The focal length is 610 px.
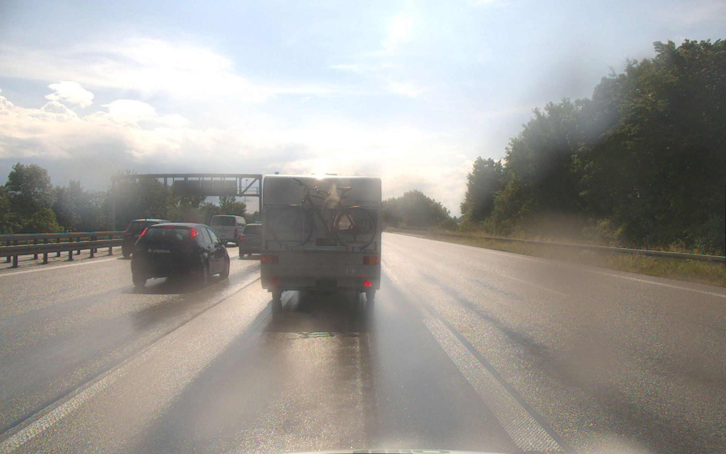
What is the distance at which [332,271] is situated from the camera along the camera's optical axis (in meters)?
10.7

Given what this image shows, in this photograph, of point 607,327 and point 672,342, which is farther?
point 607,327

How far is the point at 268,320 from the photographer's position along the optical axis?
1052 cm

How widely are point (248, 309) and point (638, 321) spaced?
6.61 metres

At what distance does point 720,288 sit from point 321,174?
11093 mm

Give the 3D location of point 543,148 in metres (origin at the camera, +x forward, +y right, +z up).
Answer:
(42.50, 12.14, 4.93)

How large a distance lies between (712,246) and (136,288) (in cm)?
1948

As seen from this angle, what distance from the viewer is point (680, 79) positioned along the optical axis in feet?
79.0

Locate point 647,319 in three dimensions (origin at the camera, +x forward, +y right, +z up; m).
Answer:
(10.24, 4.67, -1.53)

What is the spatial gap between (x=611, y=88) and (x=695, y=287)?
55.2ft

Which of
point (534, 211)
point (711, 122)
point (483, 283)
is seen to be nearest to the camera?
point (483, 283)

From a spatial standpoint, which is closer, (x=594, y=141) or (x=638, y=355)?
(x=638, y=355)

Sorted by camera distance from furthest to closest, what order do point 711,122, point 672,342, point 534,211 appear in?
point 534,211 → point 711,122 → point 672,342

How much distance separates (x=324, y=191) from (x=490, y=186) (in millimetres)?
57772

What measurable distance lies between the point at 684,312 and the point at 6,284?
49.4ft

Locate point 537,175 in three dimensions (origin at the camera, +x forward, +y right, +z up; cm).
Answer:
(4189, 1158, 311)

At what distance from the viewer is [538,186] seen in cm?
4606

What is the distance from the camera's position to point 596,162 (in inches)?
1272

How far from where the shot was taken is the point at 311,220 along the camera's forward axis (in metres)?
10.4

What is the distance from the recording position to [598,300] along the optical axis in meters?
12.8

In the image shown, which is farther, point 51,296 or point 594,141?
point 594,141

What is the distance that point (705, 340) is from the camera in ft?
27.3

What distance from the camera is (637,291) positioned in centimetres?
1468
